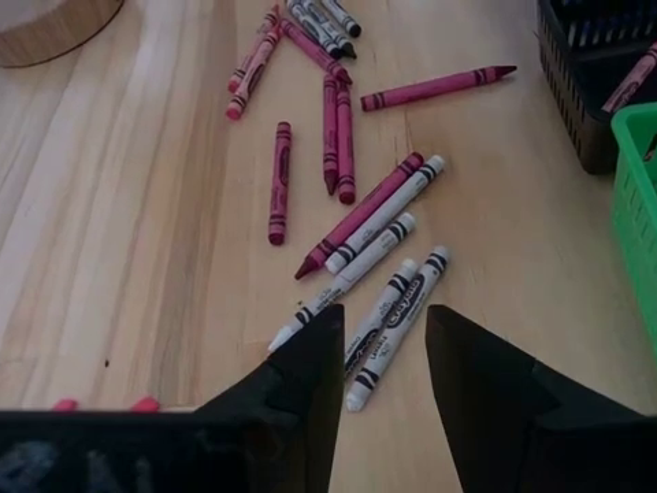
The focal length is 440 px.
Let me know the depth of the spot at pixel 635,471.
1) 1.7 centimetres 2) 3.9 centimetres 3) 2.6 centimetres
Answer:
2)
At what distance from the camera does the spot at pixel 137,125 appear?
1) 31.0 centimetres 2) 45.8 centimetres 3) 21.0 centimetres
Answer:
1)
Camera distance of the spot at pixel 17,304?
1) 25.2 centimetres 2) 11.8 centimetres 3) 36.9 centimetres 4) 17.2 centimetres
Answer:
1)
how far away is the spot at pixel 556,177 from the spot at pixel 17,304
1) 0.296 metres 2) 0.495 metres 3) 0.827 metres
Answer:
1)
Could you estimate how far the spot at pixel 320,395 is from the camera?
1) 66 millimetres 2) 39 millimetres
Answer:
1)
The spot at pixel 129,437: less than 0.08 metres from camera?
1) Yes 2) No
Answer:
1)
